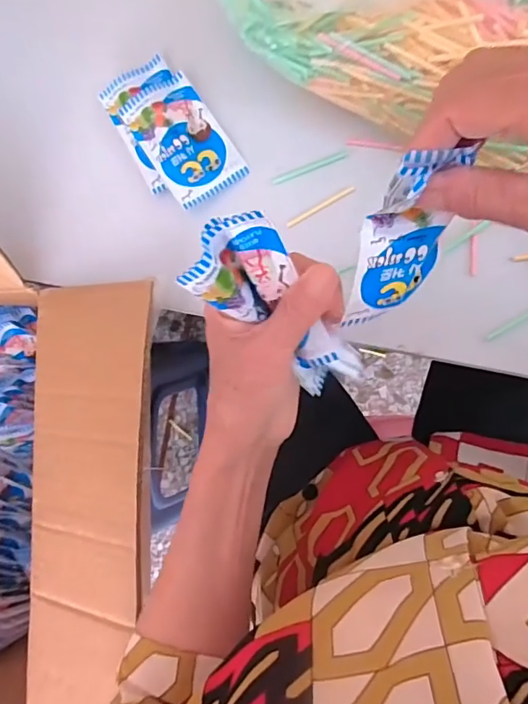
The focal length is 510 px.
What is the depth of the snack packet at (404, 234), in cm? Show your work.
Opposite edges: (480, 143), (343, 324)
Real span ≈ 10.9 cm
Span in pixels = √((480 − 343)² + (324 − 143)²) = 227 px
Distance = focal length × real span / span in pixels = 510 × 10.9 / 227 = 24.5 cm
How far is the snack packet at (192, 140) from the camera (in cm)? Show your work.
Opposite edges: (147, 88), (218, 193)
Real span ≈ 10.6 cm
Span in pixels = √((218 − 147)² + (193 − 88)²) = 127 px
Distance = focal length × real span / span in pixels = 510 × 10.6 / 127 = 42.6 cm
